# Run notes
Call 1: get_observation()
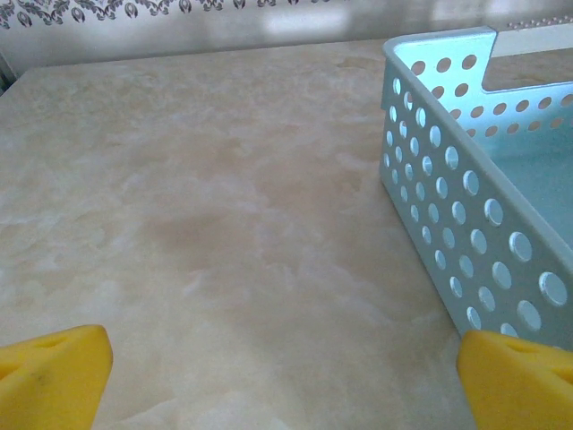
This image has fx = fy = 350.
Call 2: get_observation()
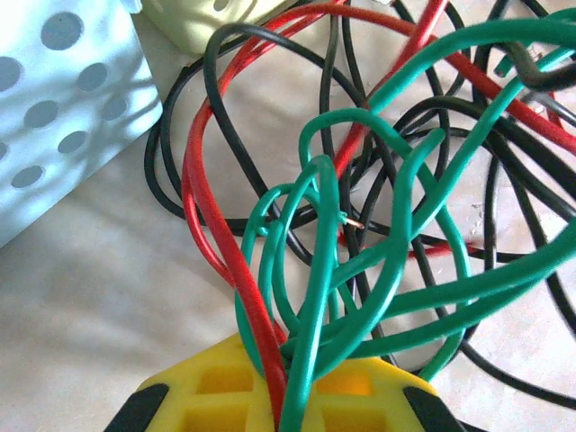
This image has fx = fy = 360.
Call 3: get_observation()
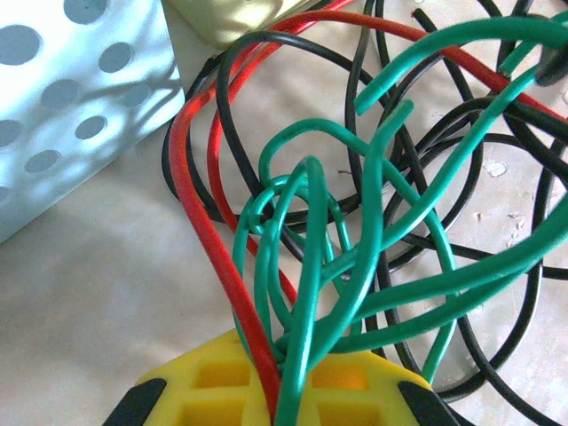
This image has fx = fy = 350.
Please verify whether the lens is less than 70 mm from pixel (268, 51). no
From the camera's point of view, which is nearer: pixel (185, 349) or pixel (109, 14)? pixel (109, 14)
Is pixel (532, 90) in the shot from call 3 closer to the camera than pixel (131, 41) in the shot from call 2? no
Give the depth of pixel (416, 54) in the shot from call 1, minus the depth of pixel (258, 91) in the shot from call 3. 60 mm
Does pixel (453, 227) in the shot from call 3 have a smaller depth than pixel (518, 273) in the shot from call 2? no
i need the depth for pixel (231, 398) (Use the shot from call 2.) 60 mm
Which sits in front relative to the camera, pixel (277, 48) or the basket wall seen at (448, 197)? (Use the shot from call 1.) the basket wall seen at (448, 197)
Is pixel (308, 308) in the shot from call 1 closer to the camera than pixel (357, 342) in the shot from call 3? no
